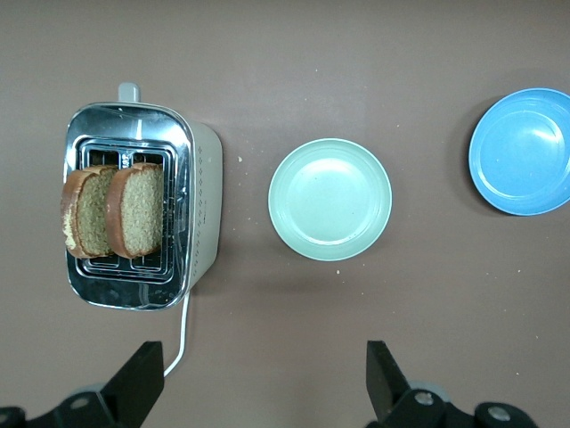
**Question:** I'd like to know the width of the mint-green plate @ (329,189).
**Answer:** 19.8 cm or so.

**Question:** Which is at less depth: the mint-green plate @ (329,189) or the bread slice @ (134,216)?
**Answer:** It looks like the bread slice is nearer.

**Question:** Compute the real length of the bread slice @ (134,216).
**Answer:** It measures roughly 10.4 cm.

